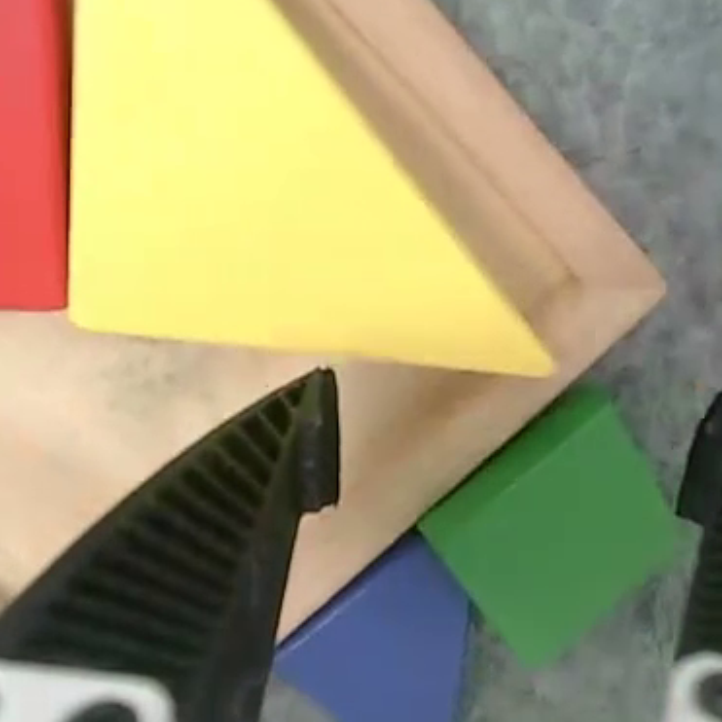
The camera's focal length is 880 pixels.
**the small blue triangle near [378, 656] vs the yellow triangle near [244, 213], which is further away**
the small blue triangle

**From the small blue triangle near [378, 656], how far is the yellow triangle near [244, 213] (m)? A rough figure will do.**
0.08 meters

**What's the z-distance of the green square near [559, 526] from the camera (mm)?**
147 millimeters

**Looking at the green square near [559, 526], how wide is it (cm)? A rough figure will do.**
4 centimeters

